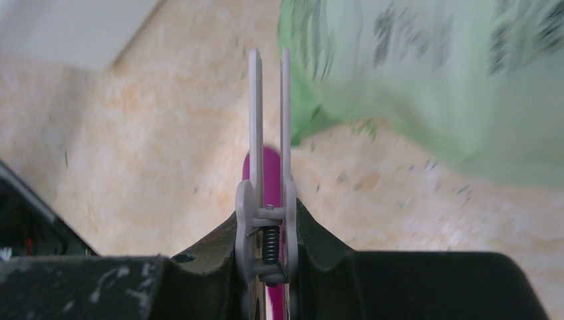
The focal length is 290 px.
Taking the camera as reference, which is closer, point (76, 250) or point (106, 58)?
point (106, 58)

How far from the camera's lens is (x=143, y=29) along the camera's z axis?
368 millimetres

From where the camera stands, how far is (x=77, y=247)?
0.411m

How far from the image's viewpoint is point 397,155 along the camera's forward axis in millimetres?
262

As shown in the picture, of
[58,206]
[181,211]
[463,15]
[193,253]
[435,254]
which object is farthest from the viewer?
[58,206]

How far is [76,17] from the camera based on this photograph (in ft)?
0.962

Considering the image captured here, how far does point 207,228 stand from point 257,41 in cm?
21.7

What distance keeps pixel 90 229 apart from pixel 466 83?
46.8 centimetres

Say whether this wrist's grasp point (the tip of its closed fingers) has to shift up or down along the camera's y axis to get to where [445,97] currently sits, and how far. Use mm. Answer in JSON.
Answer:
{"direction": "up", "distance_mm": 55}

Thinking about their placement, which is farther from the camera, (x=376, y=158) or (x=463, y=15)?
(x=376, y=158)

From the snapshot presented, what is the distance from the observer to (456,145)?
15.2 centimetres

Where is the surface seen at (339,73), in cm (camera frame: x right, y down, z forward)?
(3.8, -5.8, 18.9)

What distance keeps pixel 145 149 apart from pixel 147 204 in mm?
71

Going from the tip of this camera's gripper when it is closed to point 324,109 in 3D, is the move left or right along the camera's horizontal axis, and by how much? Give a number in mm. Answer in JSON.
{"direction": "right", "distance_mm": 37}

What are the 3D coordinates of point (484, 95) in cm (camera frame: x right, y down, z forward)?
(10.0, -3.3, 14.1)

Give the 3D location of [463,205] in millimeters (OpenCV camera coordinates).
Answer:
(155, 37, 244)

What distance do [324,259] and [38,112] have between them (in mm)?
550

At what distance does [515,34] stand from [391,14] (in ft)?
0.201

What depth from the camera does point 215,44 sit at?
1.082 feet

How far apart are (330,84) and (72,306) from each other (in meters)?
0.188

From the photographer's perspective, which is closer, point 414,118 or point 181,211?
point 414,118

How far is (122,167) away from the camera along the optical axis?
0.381 m

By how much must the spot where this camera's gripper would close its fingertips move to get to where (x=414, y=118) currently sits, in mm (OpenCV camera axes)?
(79, -45, 14)

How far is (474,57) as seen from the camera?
0.142 meters

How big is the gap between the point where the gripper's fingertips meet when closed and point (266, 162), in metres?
0.150

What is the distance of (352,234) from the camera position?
0.907ft

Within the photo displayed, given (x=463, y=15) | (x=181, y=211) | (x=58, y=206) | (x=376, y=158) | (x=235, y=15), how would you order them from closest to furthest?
(x=463, y=15)
(x=376, y=158)
(x=235, y=15)
(x=181, y=211)
(x=58, y=206)
